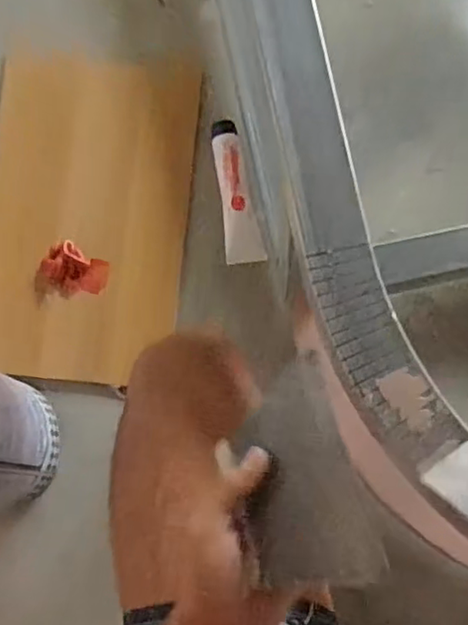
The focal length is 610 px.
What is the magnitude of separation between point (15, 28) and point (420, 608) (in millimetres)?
884

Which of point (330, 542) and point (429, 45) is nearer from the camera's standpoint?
point (330, 542)

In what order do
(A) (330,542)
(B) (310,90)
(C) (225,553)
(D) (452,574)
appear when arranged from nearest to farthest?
(A) (330,542), (C) (225,553), (B) (310,90), (D) (452,574)

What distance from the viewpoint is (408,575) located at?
646 millimetres

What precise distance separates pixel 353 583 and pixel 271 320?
51.2 cm

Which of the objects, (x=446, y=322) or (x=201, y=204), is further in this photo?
(x=201, y=204)

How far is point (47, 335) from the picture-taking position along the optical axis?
2.525 ft

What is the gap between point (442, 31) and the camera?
88.1 centimetres

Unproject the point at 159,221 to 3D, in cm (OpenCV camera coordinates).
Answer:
(-9.2, -10.6, 82.5)

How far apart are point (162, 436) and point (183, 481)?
0.044 m

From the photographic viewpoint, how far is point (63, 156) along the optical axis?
83.4 cm

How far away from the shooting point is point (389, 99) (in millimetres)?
866

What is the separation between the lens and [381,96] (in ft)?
2.847

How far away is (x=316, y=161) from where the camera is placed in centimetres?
47.5

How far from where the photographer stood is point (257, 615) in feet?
1.178

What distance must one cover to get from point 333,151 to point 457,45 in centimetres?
51.0

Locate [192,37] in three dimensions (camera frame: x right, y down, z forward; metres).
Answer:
(-0.049, -0.342, 0.892)

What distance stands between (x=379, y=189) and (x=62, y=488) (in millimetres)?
565

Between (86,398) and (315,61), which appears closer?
(315,61)

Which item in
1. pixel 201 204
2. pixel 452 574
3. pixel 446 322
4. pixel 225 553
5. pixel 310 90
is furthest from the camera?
pixel 201 204

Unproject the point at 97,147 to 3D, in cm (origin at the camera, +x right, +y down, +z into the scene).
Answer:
(-16.8, -19.5, 84.1)

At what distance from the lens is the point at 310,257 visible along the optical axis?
1.492 ft

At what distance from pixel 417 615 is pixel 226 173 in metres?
0.583
